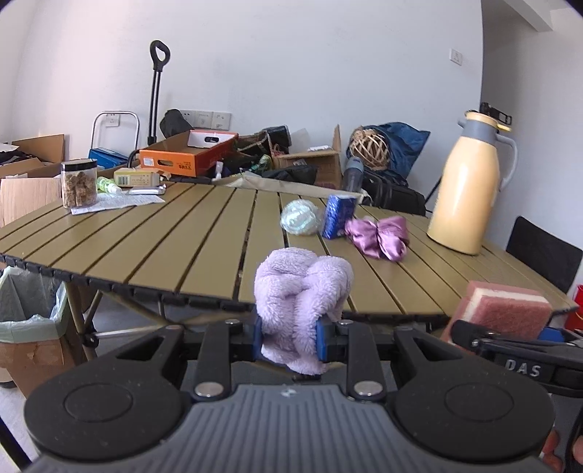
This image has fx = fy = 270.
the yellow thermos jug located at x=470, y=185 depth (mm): 467
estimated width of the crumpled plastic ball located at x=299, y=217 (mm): 68
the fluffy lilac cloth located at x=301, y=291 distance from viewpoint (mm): 130
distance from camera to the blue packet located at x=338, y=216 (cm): 44.2
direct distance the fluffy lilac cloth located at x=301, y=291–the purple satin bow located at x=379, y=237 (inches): 12.5
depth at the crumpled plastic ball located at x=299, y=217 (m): 0.435
